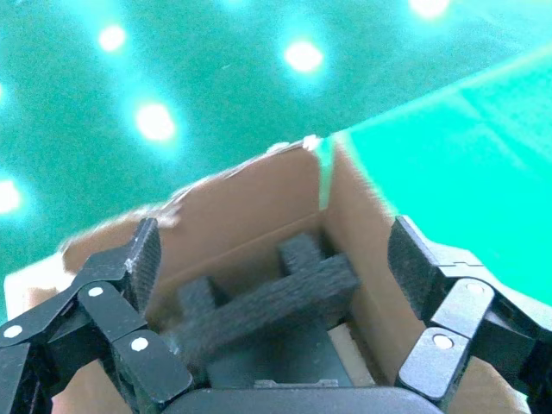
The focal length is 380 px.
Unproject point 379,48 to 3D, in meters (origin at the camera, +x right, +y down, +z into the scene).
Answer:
(0.148, -0.227, 0.551)

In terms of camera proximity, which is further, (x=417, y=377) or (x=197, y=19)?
(x=197, y=19)

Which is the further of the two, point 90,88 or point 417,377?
point 90,88

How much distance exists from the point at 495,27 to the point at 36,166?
2.235ft

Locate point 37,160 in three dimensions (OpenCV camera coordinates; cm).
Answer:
(-34.1, -6.6, 51.1)

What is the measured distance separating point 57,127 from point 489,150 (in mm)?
590

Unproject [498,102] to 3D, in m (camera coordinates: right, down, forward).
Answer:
(0.288, -0.136, 0.508)

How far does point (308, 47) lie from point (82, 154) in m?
0.36

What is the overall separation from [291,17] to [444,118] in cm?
27.3

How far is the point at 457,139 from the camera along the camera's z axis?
492 mm

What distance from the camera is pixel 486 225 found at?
0.45 metres

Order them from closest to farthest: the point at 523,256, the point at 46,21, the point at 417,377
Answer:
the point at 417,377 → the point at 523,256 → the point at 46,21

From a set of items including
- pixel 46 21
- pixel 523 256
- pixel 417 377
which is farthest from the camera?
pixel 46 21

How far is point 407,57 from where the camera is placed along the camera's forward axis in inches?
21.38

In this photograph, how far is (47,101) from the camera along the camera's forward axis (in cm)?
54.6

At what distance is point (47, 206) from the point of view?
0.49 m

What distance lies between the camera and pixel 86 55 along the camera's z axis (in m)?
0.57

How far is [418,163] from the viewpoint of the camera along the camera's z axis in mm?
482

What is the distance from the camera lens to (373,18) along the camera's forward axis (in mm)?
571

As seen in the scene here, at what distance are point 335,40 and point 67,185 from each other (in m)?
0.43

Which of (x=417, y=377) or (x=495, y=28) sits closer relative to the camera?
(x=417, y=377)

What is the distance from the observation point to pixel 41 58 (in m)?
0.58

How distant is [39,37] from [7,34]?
6.1cm
